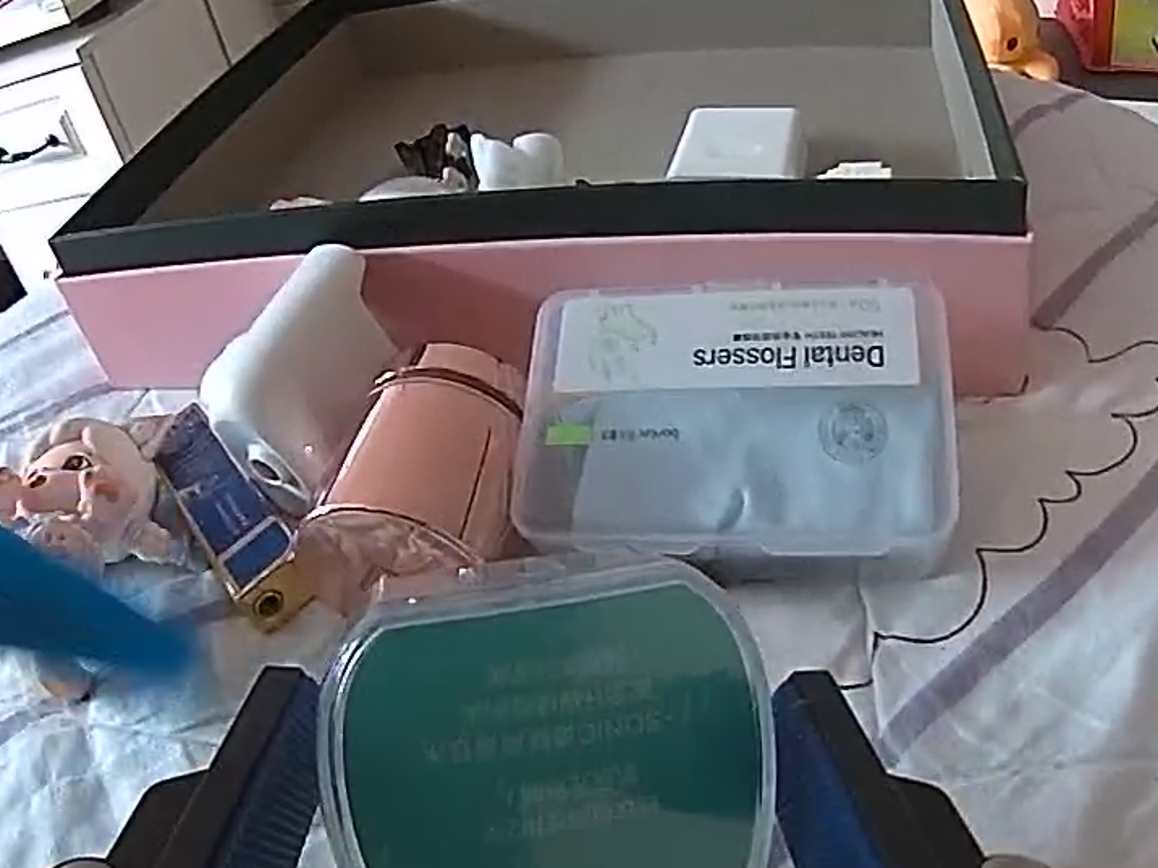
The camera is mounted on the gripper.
Prompt: Relative to the small blue box at (x=236, y=511), which way is the dental flosser box at (x=738, y=438) in the photo: right or left?
Response: right

Prompt: Keeping the dental flosser box at (x=738, y=438) where it is, which way must the green insert at (x=560, y=810) be moved to reach it, right or left?
Response: right

Prompt: Is the dental flosser box at (x=738, y=438) under 1 inch wide?
Response: no

Prompt: is the green insert at (x=560, y=810) down or up from the small blue box at (x=236, y=511) in the frame
Response: down

Prompt: If the green insert at (x=560, y=810) is the reference, is the small blue box at (x=236, y=511) closer to the camera or farther away?
Response: farther

Prompt: The dental flosser box at (x=738, y=438) is fixed in place. Closer to the camera or farther from it: which way does the green insert at (x=560, y=810) have to go to reach it?
Response: farther

